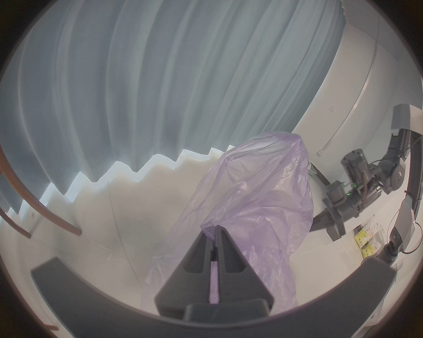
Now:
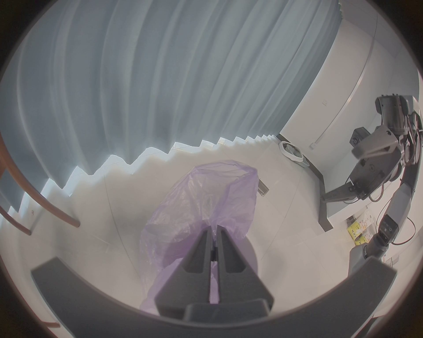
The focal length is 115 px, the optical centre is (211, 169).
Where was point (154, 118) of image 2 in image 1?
[162, 124]
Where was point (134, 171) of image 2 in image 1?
[140, 179]
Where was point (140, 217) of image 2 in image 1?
[145, 229]
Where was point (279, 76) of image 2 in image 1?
[288, 83]
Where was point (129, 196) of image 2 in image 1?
[134, 206]
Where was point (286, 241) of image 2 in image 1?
[295, 252]
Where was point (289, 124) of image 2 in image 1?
[297, 130]
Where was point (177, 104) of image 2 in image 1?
[188, 110]
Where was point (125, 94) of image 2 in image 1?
[133, 97]
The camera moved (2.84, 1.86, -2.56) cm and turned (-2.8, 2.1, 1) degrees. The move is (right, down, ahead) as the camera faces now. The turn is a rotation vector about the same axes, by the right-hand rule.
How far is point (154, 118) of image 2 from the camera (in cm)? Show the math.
Match in image 1: (162, 124)
Lens distortion: too large to triangulate
Estimated depth ≈ 50.2 cm
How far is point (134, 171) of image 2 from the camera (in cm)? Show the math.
Match in image 1: (140, 179)
Lens distortion: too large to triangulate
Estimated depth ≈ 52.1 cm
